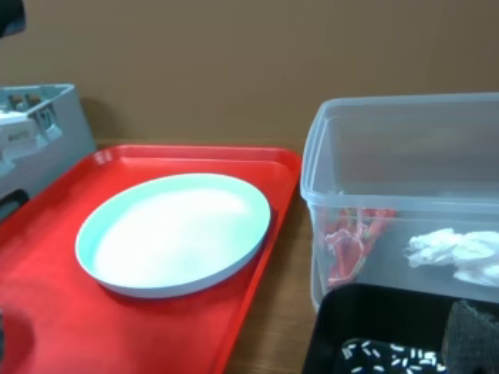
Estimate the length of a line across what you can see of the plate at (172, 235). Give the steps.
True span ≈ 18.5 cm
Opposite edges: (76, 255), (271, 216)
Apparent span = sqrt((271 - 76)^2 + (255 - 216)^2) = 199 px
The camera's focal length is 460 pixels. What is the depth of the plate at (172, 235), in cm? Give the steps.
Depth = focal length * true span / apparent span = 460 * 18.5 / 199 = 42.8 cm
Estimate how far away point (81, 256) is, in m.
0.42
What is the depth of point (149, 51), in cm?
62.3
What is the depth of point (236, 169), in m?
0.56
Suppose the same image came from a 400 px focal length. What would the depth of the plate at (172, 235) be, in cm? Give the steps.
Depth = focal length * true span / apparent span = 400 * 18.5 / 199 = 37.2 cm
